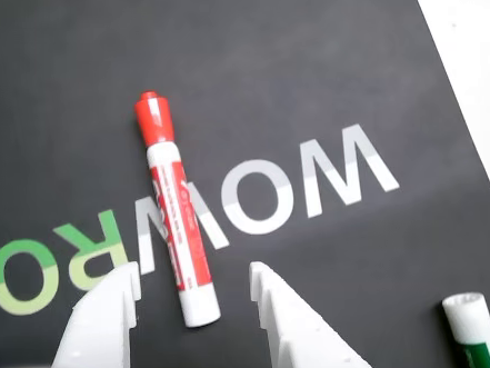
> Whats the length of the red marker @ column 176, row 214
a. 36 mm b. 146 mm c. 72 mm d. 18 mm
b
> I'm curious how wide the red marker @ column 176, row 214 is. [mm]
19 mm
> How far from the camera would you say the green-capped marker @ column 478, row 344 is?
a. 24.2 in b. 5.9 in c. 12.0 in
b
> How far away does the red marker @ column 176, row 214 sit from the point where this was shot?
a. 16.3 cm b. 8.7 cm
a
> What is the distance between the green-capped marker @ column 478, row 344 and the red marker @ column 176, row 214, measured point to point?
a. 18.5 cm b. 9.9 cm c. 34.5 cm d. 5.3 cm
a
